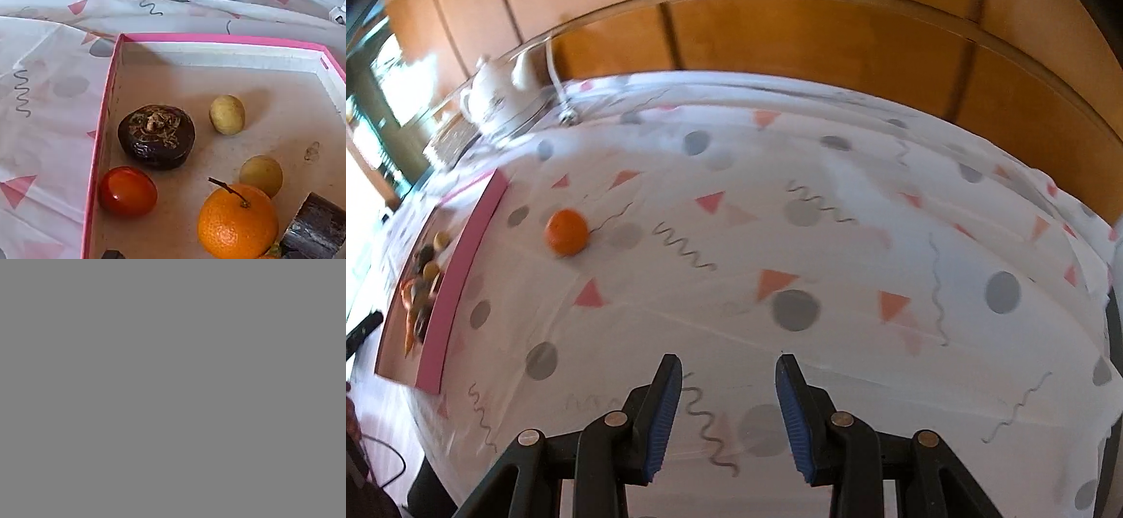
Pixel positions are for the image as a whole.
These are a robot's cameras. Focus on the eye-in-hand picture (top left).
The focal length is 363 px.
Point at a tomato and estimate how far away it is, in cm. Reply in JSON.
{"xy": [128, 191], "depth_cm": 18.3}
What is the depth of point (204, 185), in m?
0.22
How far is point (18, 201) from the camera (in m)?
0.20
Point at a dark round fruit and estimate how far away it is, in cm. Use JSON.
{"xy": [155, 136], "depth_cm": 21.2}
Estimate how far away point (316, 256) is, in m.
0.17
